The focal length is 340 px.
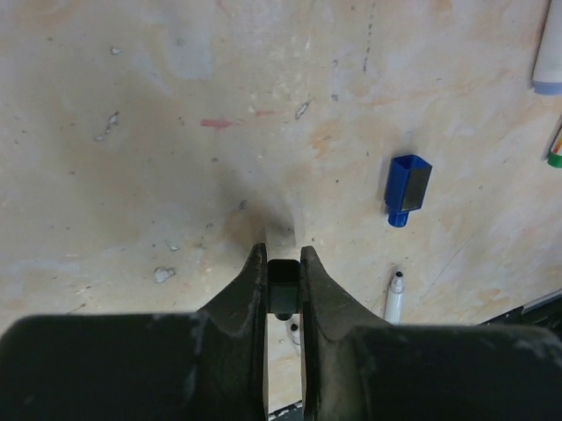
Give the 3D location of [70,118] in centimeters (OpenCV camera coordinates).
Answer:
(-6.2, -2.6, 9.7)

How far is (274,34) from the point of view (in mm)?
103

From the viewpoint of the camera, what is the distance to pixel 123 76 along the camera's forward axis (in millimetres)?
96

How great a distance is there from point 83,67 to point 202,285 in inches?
3.77

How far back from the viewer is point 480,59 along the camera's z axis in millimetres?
134

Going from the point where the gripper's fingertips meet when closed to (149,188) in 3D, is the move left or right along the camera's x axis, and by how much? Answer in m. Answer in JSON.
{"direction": "left", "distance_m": 0.048}

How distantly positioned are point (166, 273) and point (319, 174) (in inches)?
2.95

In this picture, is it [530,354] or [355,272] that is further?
[355,272]

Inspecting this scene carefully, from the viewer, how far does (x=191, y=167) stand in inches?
4.68

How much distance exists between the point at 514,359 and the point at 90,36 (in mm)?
109

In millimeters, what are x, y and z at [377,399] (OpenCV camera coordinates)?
(9, 18, 32)

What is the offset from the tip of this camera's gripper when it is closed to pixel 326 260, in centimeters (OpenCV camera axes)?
(1.9, 0.5, 2.2)

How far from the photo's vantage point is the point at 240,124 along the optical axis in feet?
0.380

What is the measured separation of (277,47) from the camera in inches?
4.16

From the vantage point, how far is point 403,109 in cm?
13.5

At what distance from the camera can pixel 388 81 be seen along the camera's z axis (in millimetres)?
126

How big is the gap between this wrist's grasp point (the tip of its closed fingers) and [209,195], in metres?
0.044

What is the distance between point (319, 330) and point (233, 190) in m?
0.076

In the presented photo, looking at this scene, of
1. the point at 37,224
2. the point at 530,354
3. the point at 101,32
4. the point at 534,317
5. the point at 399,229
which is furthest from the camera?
the point at 534,317

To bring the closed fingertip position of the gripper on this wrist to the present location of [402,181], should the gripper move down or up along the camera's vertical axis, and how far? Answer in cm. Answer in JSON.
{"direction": "up", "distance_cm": 3.1}

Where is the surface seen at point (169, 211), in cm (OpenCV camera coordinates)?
(-4.3, 0.0, 12.5)

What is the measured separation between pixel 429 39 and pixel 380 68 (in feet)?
0.068

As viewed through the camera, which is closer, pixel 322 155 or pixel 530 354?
pixel 530 354

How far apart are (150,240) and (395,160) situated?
0.105 metres

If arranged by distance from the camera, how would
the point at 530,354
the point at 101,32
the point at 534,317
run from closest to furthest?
the point at 530,354
the point at 101,32
the point at 534,317

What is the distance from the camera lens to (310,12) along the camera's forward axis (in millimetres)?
103

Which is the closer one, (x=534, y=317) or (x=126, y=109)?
(x=126, y=109)
